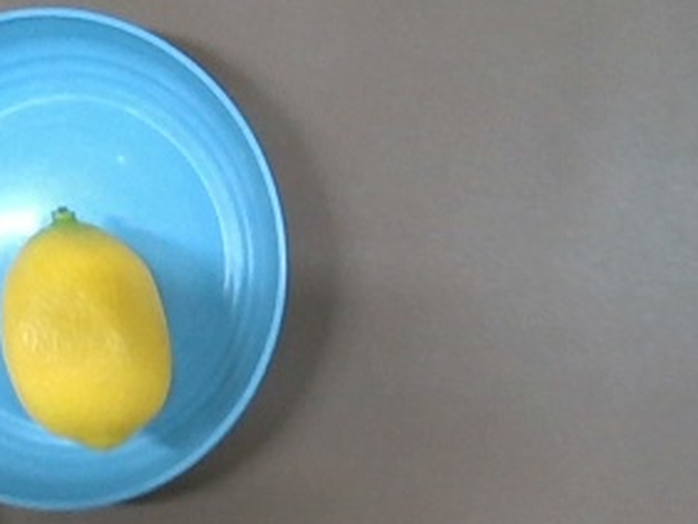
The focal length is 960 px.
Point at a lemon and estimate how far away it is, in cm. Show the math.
Pixel: (85, 343)
Edge pixels: (85, 224), (85, 443)
Span in the image = 443 - 224 = 219 px
Real span: about 8.2 cm
Depth = focal length * real span / span in the image = 960 * 8.2 / 219 = 35.9 cm
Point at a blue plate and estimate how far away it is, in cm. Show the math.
Pixel: (31, 110)
Edge pixels: (54, 11), (54, 507)
Span in the image = 507 - 11 = 496 px
Real span: about 19.7 cm
Depth = focal length * real span / span in the image = 960 * 19.7 / 496 = 38.1 cm
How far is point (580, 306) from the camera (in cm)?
37.1
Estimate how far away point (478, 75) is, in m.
0.367
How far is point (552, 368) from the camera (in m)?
0.376
